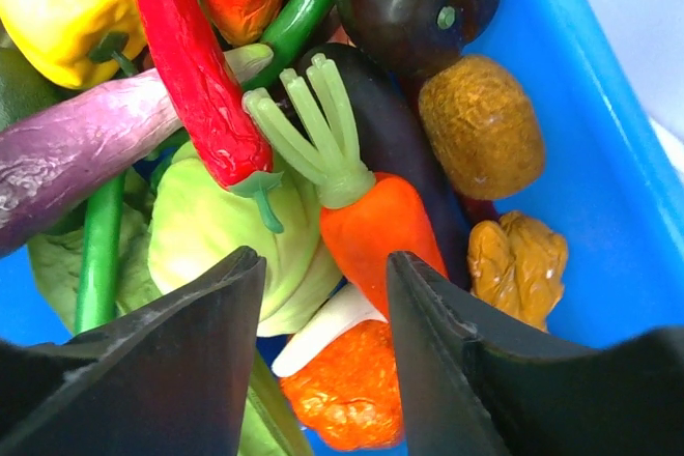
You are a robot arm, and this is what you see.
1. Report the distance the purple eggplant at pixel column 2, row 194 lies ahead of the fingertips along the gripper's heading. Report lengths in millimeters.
35
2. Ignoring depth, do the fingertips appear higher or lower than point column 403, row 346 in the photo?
higher
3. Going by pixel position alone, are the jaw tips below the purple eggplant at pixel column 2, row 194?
yes
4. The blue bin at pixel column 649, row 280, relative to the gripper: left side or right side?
right
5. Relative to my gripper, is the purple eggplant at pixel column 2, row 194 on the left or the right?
left
